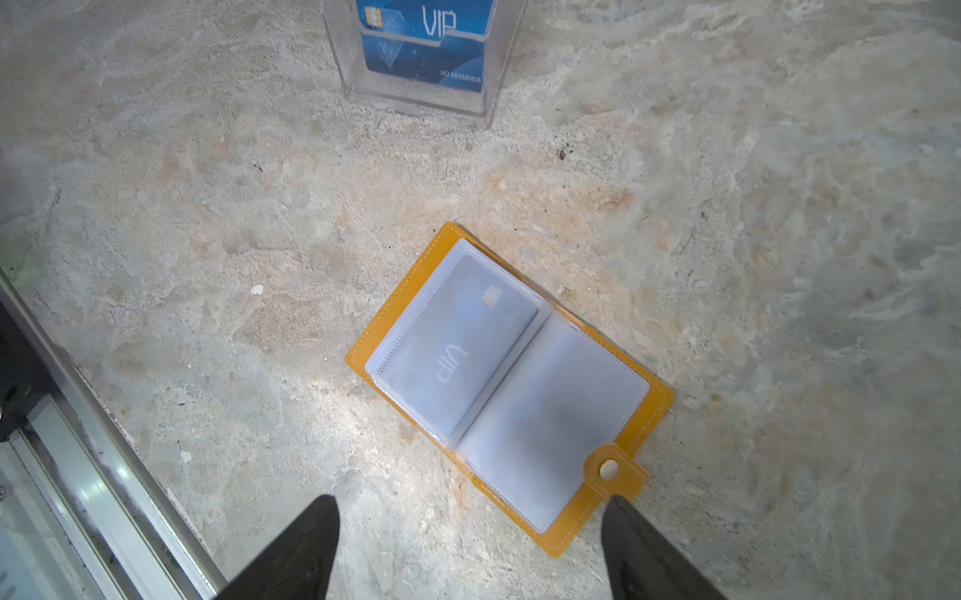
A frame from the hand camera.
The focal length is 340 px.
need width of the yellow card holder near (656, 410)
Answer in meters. 0.105 meters.
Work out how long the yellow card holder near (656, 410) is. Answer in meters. 0.168 meters.
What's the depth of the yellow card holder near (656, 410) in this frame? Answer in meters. 0.180 meters.
